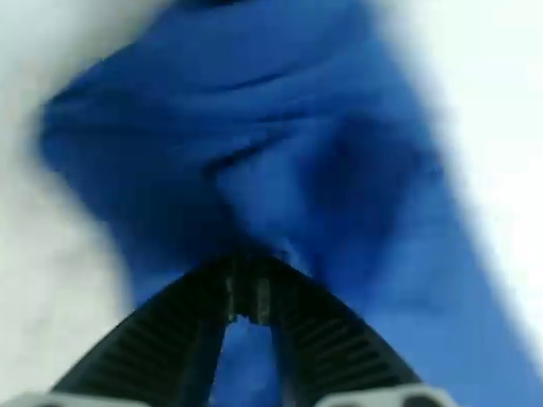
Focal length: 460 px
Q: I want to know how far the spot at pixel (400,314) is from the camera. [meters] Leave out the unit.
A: 0.165
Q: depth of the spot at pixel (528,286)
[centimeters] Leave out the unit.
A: 18.1
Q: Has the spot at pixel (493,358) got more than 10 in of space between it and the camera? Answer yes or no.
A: No.
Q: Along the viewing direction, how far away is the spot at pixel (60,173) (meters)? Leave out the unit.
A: 0.149
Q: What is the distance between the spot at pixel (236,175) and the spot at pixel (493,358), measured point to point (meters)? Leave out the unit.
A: 0.120
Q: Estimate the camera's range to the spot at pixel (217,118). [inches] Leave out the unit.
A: 5.7
